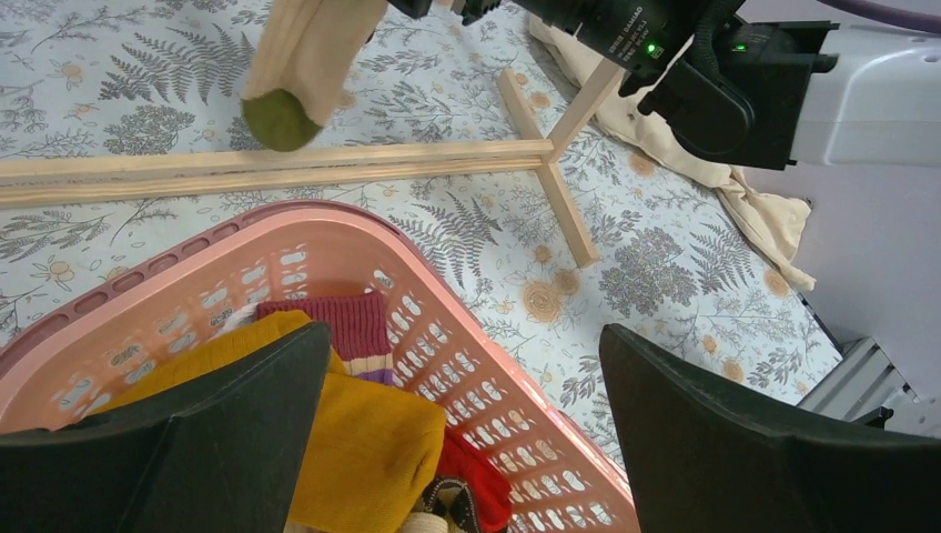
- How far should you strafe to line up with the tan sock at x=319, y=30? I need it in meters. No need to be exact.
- 0.10 m left to line up with the tan sock at x=319, y=30.
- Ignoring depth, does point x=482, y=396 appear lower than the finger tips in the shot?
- Yes.
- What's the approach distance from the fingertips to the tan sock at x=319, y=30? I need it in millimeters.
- I'd say 229 mm.
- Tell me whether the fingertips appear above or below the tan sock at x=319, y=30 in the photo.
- The fingertips appear below the tan sock at x=319, y=30 in the photo.
